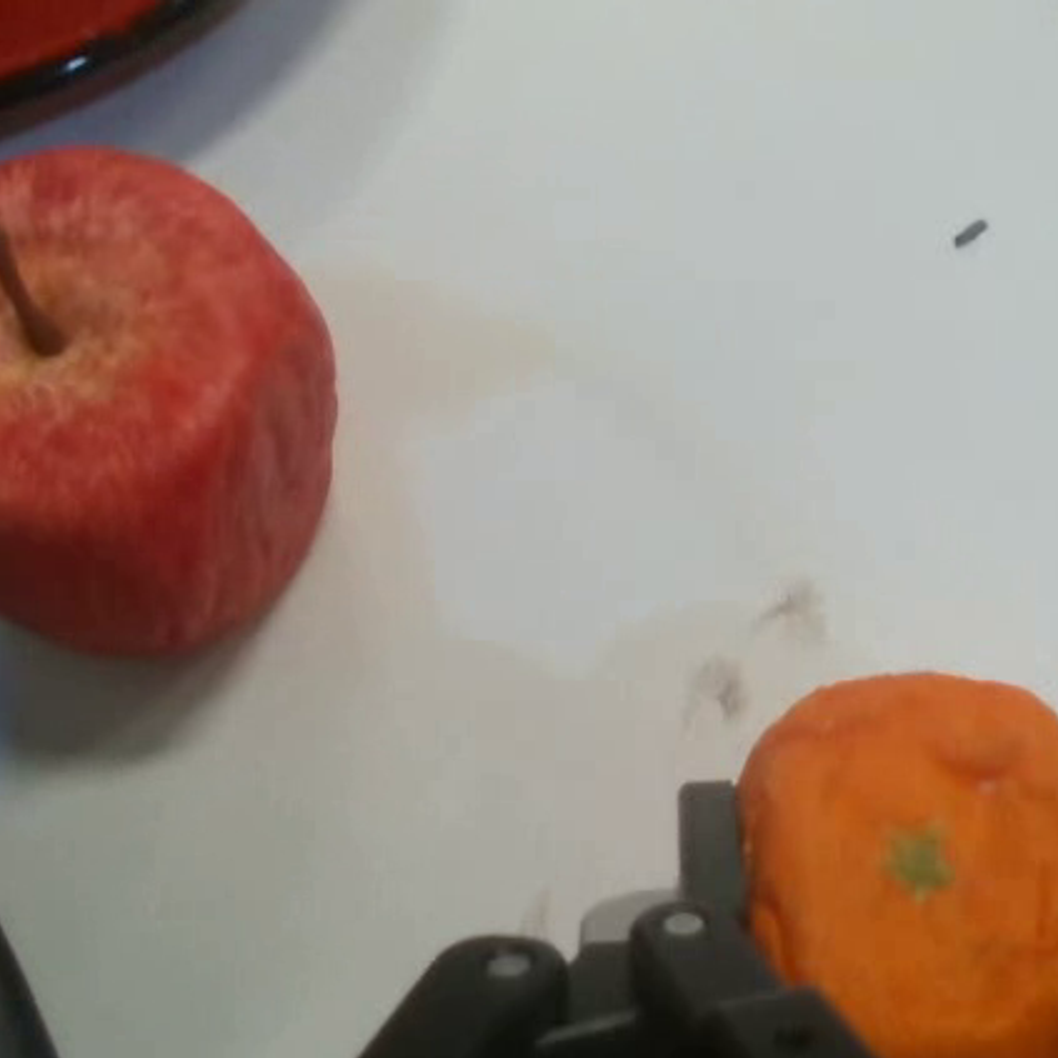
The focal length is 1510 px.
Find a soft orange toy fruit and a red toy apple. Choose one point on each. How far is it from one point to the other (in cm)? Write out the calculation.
Soft orange toy fruit: pixel (934, 866), depth ≈ 15.8 cm
Red toy apple: pixel (83, 388), depth ≈ 21.0 cm
Gap in the image plane ≈ 12.1 cm
Depth gap = 21.0 − 15.8 = 5.2 cm
Distance = √(gap in the image plane² + depth gap²) = √(12.1² + 5.2²) = 13.2 cm
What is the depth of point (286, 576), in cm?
25.7
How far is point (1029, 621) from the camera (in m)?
0.265
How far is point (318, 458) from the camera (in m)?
0.247
